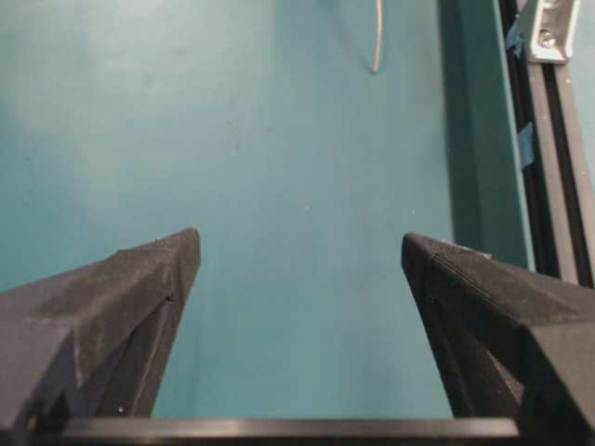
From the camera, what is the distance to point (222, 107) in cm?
28.9

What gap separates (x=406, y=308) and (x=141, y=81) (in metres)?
0.167

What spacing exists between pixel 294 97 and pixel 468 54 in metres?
0.097

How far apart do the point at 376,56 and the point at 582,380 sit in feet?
0.799

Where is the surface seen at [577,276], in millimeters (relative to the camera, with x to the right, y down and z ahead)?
(110, 22, 223)

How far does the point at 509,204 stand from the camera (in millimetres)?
273

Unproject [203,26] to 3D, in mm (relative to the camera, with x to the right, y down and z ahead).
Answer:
(-44, -101, 309)

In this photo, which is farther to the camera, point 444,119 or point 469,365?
point 444,119

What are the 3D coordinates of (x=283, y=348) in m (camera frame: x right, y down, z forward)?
(-0.002, 0.053, 0.241)

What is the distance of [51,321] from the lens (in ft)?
0.306

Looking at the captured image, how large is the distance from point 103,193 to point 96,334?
0.179 m

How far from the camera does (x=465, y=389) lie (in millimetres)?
126

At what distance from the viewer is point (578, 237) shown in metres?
0.229

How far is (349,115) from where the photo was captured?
29.0 cm

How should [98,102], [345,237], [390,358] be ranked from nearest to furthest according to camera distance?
1. [390,358]
2. [345,237]
3. [98,102]

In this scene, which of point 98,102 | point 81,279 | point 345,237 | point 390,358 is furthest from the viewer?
point 98,102

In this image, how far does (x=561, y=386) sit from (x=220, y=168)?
8.08 inches

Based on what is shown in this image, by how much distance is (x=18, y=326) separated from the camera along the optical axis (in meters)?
0.092

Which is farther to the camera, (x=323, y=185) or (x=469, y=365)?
(x=323, y=185)

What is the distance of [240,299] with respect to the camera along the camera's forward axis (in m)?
0.249

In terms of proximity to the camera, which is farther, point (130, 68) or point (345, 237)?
point (130, 68)

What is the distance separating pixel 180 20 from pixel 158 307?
212mm

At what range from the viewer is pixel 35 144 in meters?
0.275
